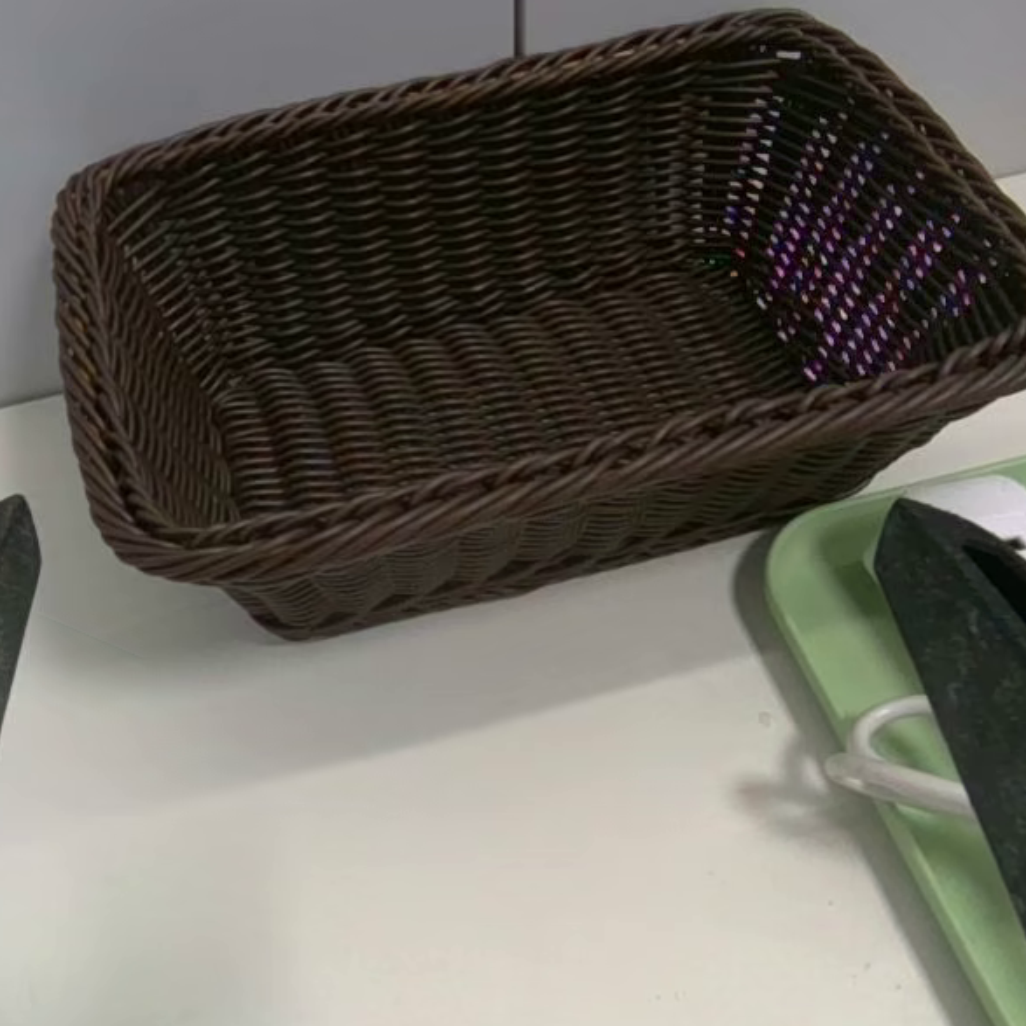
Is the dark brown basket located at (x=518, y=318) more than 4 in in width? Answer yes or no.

Yes

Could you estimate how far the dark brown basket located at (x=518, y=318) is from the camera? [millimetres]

473

